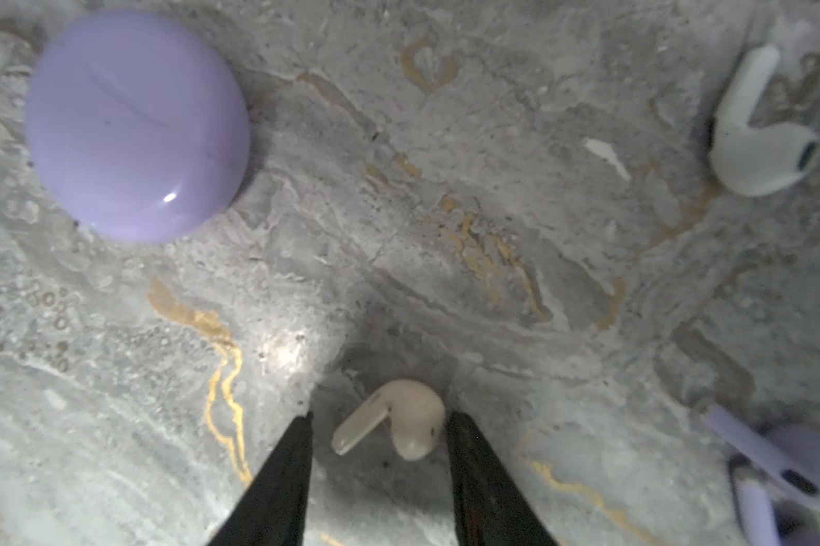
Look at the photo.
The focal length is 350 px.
### From the wrist camera view, how far is the small cream stemmed plastic earbud from the fingertips? Measure in centimetres.
Around 0.9 cm

